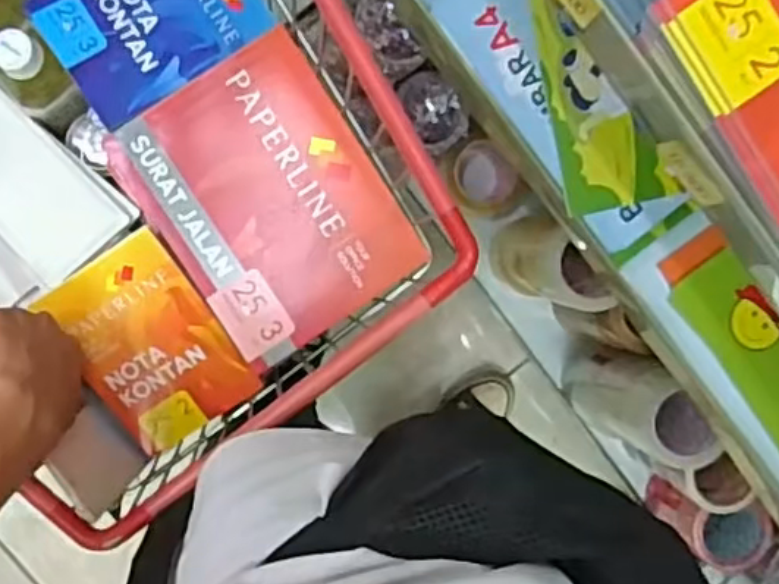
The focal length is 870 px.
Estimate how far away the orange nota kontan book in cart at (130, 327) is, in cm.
65.6
